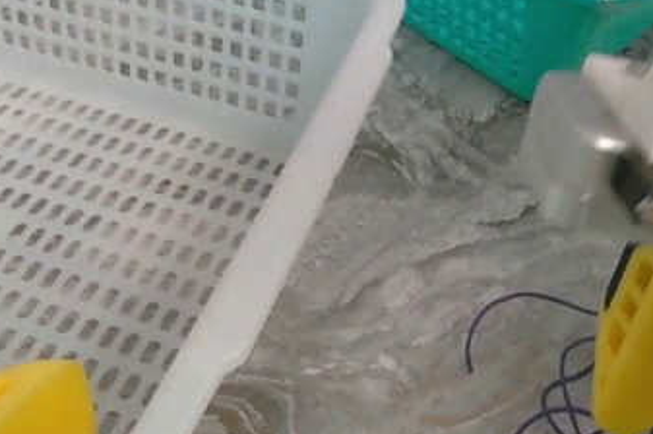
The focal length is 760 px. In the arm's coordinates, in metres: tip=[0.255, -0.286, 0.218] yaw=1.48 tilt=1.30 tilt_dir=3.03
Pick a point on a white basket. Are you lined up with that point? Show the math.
White basket: at (55, 115)
Going straight down, the gripper lands: below the image
Offset right in the image ≈ -0.159 m
Offset up in the image ≈ 0.251 m
Image right, in the arm's axes = (cos(yaw), sin(yaw)) = (cos(1.48), sin(1.48)) = (0.091, 0.996)
Image up, in the arm's axes = (-sin(yaw), cos(yaw)) = (-0.996, 0.091)
Move = offset right × image right + offset up × image up = -0.159 × (0.091, 0.996) + 0.251 × (-0.996, 0.091) = (-0.264, -0.136) m
Goal = tip + move = (0.255, -0.286) + (-0.264, -0.136) = (-0.009, -0.422) m
Length of the move = √((-0.264)² + (-0.136)²) = 0.297 m
Lined up (within 0.02 m)? 0.297 ≥ 0.02, so no
